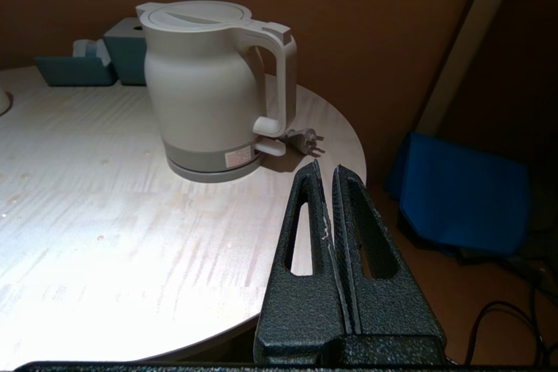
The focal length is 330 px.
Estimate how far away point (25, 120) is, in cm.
53.7
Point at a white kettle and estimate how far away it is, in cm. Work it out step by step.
Location: (213, 88)
Edges: (152, 101), (296, 62)
Apparent size = √((296 − 152)² + (101 − 62)²) = 149 px
Physical size ≈ 16.8 cm
Depth = focal length × physical size / apparent size = 330 × 16.8 / 149 = 37.2 cm
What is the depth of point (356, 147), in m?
0.48
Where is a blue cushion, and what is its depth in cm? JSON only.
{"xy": [463, 190], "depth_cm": 71.4}
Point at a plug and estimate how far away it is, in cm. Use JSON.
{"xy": [303, 141], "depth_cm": 44.8}
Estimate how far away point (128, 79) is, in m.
0.62
